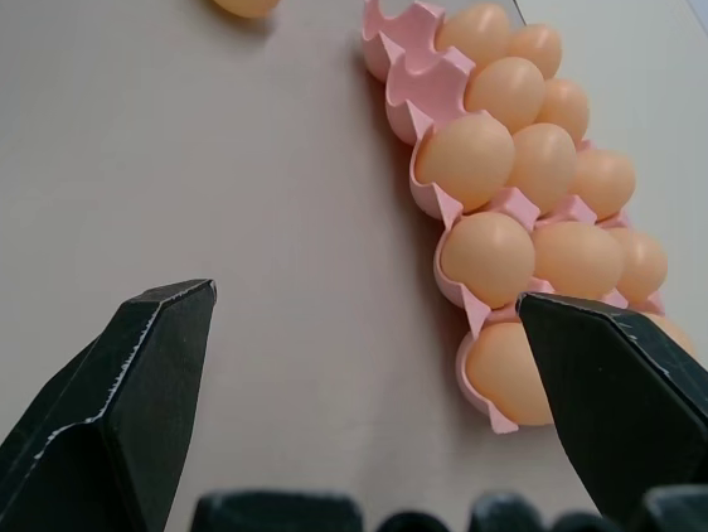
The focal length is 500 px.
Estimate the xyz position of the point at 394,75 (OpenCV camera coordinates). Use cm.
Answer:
(2.0, -9.3, 24.4)

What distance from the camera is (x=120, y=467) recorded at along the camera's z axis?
5.8cm

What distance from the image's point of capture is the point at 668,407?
63mm

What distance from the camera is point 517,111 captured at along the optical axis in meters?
0.26

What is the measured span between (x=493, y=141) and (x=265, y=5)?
0.12 metres

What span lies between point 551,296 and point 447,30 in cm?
22.8

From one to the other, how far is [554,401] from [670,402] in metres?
0.03

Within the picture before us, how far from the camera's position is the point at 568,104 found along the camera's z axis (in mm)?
276

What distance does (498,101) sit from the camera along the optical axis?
0.846ft

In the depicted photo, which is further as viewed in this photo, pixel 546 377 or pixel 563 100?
pixel 563 100

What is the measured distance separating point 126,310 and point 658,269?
26.2 cm

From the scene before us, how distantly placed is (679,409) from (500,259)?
0.14 m

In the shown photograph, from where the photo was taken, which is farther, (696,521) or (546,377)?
(546,377)

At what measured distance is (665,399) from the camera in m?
0.06

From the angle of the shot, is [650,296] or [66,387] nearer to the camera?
[66,387]

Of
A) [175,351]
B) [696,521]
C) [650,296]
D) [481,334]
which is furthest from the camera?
[650,296]

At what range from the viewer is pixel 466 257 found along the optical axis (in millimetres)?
200

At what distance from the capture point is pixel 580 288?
0.23m

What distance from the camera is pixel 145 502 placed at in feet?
0.21

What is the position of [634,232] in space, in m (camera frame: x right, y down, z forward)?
(0.144, -0.017, 0.259)

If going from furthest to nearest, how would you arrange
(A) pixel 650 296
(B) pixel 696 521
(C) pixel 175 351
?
(A) pixel 650 296 > (C) pixel 175 351 > (B) pixel 696 521

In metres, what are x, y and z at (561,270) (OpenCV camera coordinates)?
(0.093, 0.002, 0.226)
